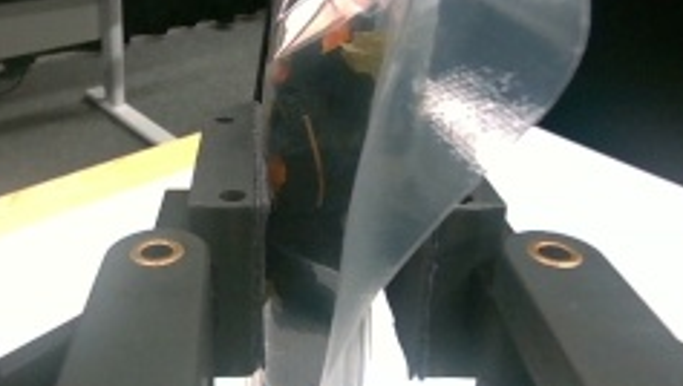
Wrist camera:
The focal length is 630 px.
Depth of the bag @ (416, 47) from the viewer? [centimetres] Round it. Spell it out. seven centimetres
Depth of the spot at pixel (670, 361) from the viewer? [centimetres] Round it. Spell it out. six centimetres
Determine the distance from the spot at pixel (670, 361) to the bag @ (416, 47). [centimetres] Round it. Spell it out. four centimetres
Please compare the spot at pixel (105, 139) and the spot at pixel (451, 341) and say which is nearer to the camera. the spot at pixel (451, 341)
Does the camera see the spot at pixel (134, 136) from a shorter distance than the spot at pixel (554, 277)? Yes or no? no
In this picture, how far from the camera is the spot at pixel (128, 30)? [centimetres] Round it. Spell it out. two hundred thirty-eight centimetres
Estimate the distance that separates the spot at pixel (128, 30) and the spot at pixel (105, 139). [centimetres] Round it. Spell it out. seventy-six centimetres
